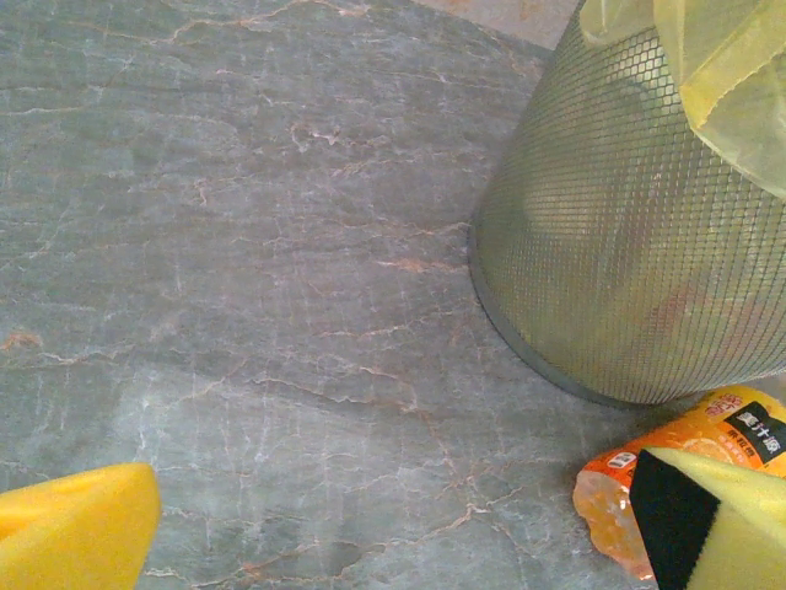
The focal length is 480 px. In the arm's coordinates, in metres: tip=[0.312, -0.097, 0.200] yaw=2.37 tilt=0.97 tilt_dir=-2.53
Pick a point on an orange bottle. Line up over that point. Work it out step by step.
Orange bottle: pixel (614, 492)
Going straight down, the gripper lands at: (305, 525)
Error right in the picture ≈ 0.157 m
Error up in the picture ≈ 0.015 m
Picture right, in the arm's axes = (cos(yaw), sin(yaw)) = (cos(2.37), sin(2.37)) = (-0.717, 0.697)
Picture up, in the arm's axes = (-sin(yaw), cos(yaw)) = (-0.697, -0.717)
Move = error right * picture right + error up * picture up = 0.157 * (-0.717, 0.697) + 0.015 * (-0.697, -0.717) = (-0.123, 0.099) m
New position = tip + move = (0.312, -0.097) + (-0.123, 0.099) = (0.189, 0.002) m
Length of the move = sqrt((-0.123)^2 + 0.099^2) = 0.158 m
Lined up before moving (within 0.02 m)? 0.158 >= 0.02, so no
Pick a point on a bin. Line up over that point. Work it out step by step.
Bin: pixel (614, 246)
Going straight down, the gripper lands at: (305, 525)
Error right in the picture ≈ 0.120 m
Error up in the picture ≈ 0.110 m
Picture right, in the arm's axes = (cos(yaw), sin(yaw)) = (cos(2.37), sin(2.37)) = (-0.717, 0.697)
Picture up, in the arm's axes = (-sin(yaw), cos(yaw)) = (-0.697, -0.717)
Move = error right * picture right + error up * picture up = 0.120 * (-0.717, 0.697) + 0.110 * (-0.697, -0.717) = (-0.163, 0.005) m
New position = tip + move = (0.312, -0.097) + (-0.163, 0.005) = (0.149, -0.092) m
Length of the move = sqrt((-0.163)^2 + 0.005^2) = 0.163 m
Lined up before moving (within 0.02 m)? 0.163 >= 0.02, so no
